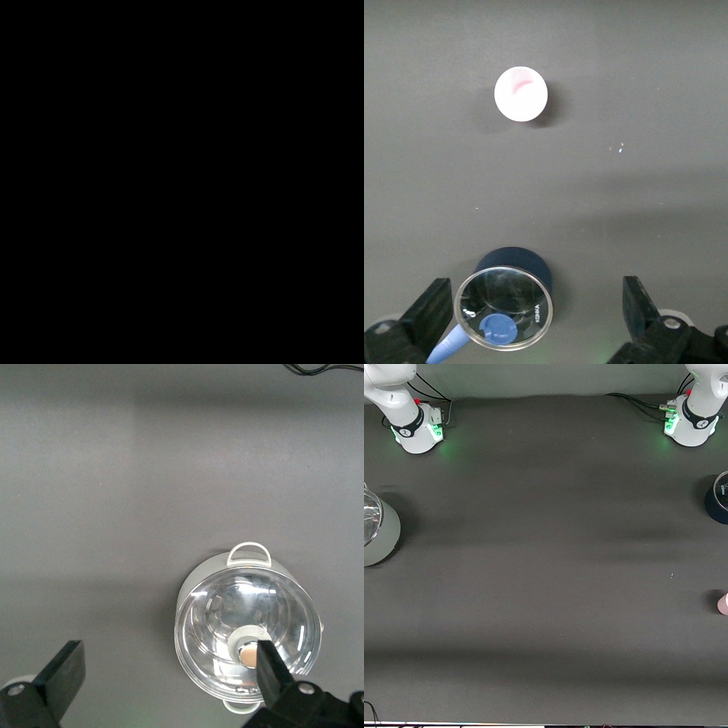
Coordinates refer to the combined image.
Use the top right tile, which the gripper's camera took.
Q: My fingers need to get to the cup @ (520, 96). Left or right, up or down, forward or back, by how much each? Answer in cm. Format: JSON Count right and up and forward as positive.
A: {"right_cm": -5.0, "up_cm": 18.0, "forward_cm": 33.3}
